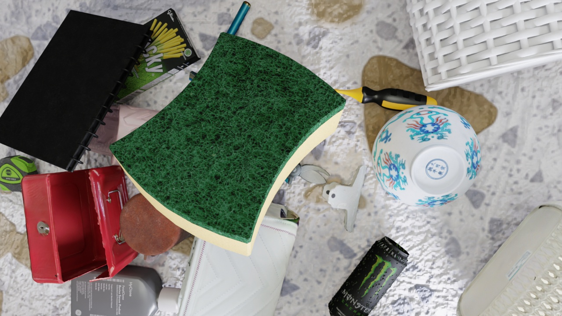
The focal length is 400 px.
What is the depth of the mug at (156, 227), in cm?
58.8
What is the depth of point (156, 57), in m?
0.61
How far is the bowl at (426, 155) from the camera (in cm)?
52.6
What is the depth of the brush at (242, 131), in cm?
51.5
